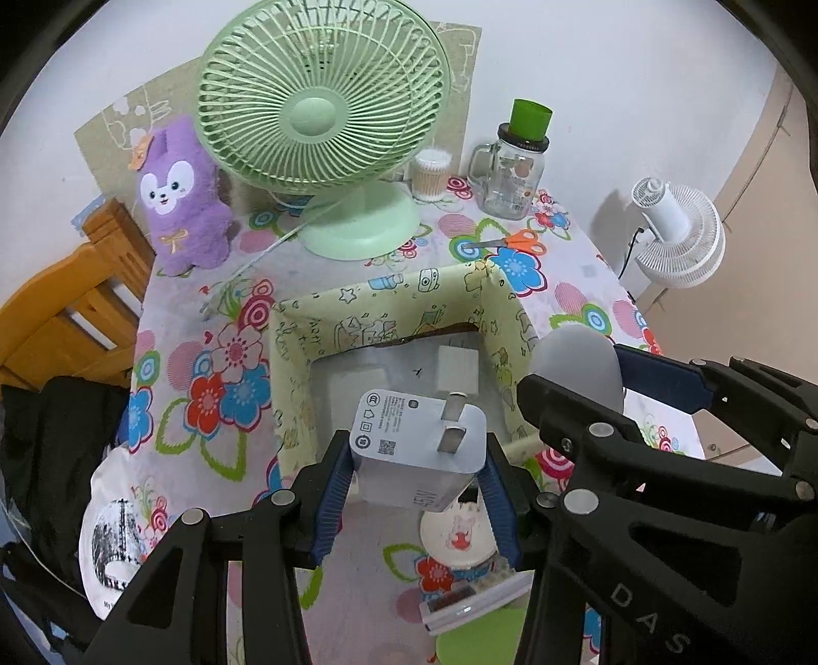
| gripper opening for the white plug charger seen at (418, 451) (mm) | 44 |
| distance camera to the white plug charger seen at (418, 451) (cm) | 9.7 |
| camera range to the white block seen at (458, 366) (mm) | 283 |
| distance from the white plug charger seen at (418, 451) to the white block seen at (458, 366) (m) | 0.191 |
